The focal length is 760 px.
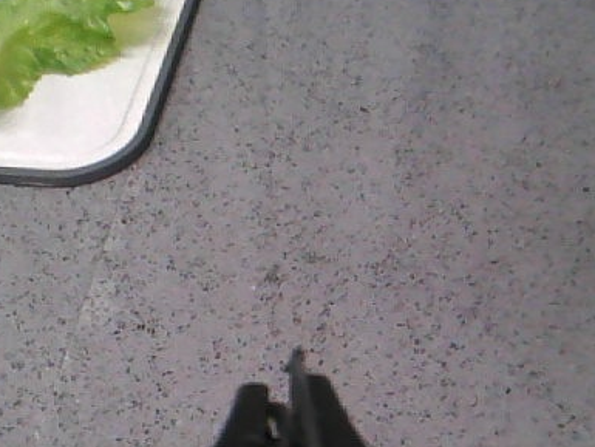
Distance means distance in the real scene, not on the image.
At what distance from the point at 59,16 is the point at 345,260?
233 millimetres

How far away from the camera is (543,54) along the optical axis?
0.471 meters

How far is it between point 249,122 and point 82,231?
0.114m

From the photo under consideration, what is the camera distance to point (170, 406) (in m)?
0.308

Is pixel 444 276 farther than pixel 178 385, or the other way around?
pixel 444 276

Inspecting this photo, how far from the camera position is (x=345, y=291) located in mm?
347

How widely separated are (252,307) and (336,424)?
0.246m

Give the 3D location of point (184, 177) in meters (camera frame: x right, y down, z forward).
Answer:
(-0.059, -0.024, 0.399)

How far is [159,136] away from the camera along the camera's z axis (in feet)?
1.380

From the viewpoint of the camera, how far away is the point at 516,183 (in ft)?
1.295

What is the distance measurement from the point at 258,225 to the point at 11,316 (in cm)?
12.2

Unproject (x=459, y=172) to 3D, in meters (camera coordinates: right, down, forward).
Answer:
(0.085, -0.027, 0.401)

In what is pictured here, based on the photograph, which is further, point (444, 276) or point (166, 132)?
point (166, 132)

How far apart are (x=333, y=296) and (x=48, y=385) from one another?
0.129 metres

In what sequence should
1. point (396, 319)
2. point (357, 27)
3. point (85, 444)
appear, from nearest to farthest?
1. point (85, 444)
2. point (396, 319)
3. point (357, 27)

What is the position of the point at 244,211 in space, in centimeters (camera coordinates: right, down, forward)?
(-2.7, -0.6, 38.2)

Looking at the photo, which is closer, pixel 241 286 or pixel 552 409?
pixel 552 409

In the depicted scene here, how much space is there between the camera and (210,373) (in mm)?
318

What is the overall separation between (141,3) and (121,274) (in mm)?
186

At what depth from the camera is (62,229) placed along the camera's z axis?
1.224ft

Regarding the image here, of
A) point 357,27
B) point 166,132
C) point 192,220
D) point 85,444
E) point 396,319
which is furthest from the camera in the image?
point 357,27

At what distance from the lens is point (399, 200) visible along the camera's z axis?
387mm

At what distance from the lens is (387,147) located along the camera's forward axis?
41.4 cm
